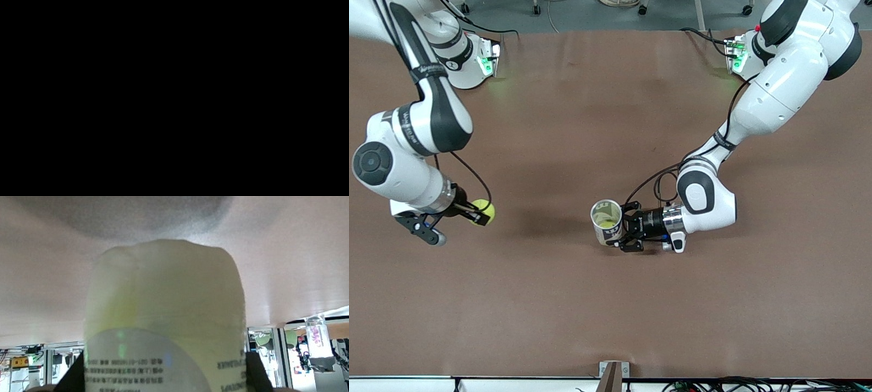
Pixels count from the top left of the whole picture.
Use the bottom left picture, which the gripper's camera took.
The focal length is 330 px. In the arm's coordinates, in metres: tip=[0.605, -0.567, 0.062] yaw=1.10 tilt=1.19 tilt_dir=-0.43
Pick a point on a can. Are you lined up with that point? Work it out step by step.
Can: pixel (164, 332)
Going straight down, the gripper lands at: (159, 243)
Offset right in the image ~ 0.003 m
Offset up in the image ~ 0.054 m (measured in the arm's xy plane; from this camera angle, the point appears below the landing spot)
Image right, in the arm's axes = (cos(yaw), sin(yaw)) = (cos(1.10), sin(1.10)) = (0.454, 0.891)
Image up, in the arm's axes = (-sin(yaw), cos(yaw)) = (-0.891, 0.454)
Move = offset right * image right + offset up * image up = 0.003 * (0.454, 0.891) + 0.054 * (-0.891, 0.454) = (-0.047, 0.027) m
Goal = tip + move = (0.605, -0.567) + (-0.047, 0.027) = (0.558, -0.540) m
Distance to move = sqrt((-0.047)**2 + 0.027**2) = 0.054 m
Lined up (within 0.02 m)? 0.054 >= 0.02, so no
